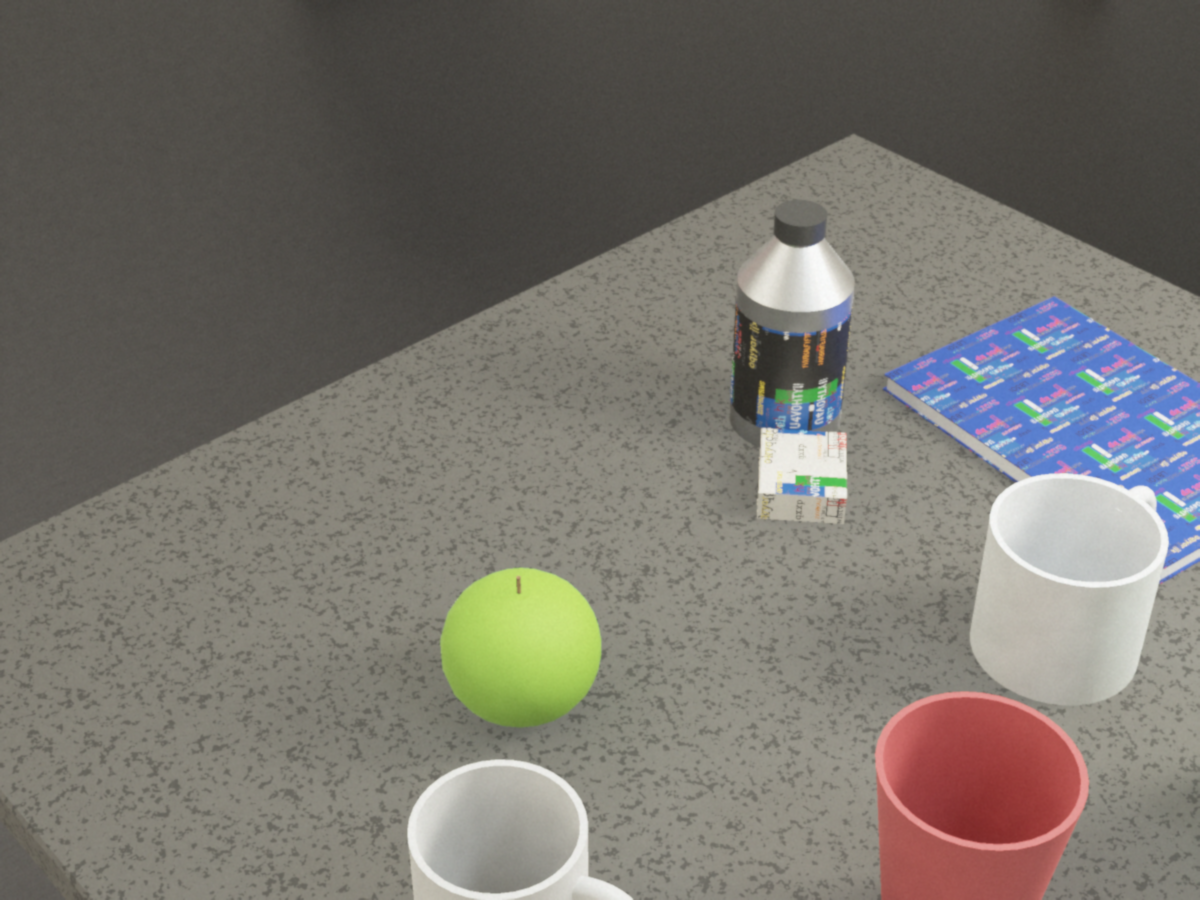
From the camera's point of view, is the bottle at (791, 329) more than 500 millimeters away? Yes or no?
Yes
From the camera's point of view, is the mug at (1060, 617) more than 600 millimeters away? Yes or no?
Yes
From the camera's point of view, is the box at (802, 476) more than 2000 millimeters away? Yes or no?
No
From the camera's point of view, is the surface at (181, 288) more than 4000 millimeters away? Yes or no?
No
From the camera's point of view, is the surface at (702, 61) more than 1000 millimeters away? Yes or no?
Yes
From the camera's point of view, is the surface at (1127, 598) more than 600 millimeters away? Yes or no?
Yes
